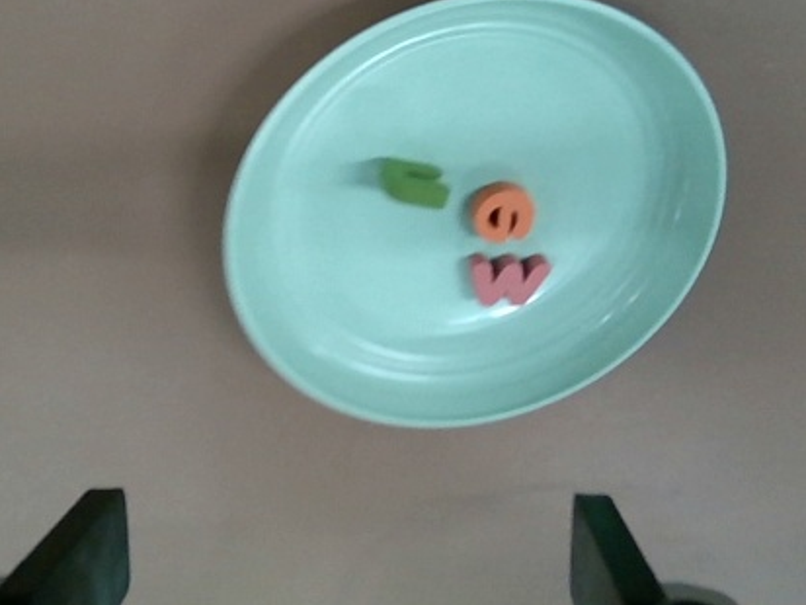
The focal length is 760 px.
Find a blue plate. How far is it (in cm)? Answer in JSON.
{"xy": [551, 94], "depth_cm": 28.5}
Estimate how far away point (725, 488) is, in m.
0.466
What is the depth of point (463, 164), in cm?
29.8
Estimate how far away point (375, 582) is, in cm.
45.4
